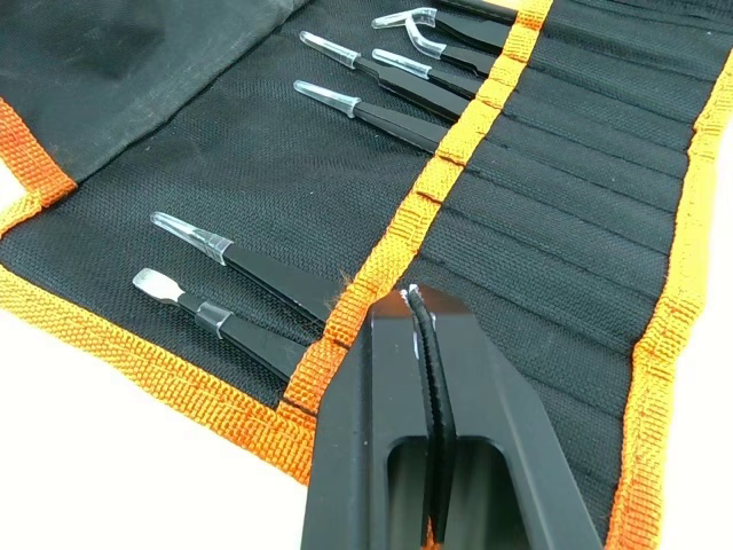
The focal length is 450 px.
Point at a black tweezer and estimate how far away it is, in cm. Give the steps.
Pixel: (466, 86)
Edges: (372, 55), (476, 90)
Size in the image = √((476 - 372)² + (90 - 55)²) = 110 px
Physical size ≈ 4.1 cm
Depth = focal length × physical size / size in the image = 450 × 4.1 / 110 = 16.8 cm
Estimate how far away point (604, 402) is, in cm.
10.0
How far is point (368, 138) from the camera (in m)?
0.148
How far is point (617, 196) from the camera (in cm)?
13.1
